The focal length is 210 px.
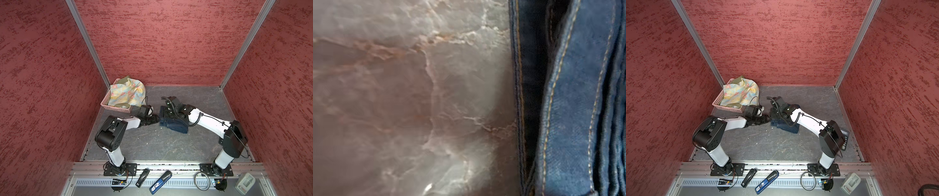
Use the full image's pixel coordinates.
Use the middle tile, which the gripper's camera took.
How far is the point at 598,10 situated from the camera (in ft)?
0.294

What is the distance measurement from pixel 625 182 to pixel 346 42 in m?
0.150

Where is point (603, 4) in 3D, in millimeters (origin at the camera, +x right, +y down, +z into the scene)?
(63, -41, 91)

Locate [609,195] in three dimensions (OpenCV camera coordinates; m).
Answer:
(0.078, 0.051, 0.103)

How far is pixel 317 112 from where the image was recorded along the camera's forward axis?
0.273ft

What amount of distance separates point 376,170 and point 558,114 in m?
0.077

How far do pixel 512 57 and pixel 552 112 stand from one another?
1.64 inches

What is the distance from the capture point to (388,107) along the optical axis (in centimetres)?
9.2

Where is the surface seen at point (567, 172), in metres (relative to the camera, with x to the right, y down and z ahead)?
(0.046, 0.033, 0.092)

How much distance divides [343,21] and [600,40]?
0.106m

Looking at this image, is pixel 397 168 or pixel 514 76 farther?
pixel 514 76

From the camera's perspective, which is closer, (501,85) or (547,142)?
(547,142)

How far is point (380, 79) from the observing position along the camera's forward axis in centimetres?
9.1

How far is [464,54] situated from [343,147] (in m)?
0.059

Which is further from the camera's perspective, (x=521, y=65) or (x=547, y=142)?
(x=521, y=65)

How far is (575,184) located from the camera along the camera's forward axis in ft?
0.306

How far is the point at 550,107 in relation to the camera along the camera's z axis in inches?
3.45

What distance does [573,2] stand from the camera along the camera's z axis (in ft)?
0.272

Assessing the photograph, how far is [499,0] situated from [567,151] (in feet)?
0.268

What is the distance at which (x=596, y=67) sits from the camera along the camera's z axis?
0.318 ft

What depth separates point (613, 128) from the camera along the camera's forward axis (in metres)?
0.109
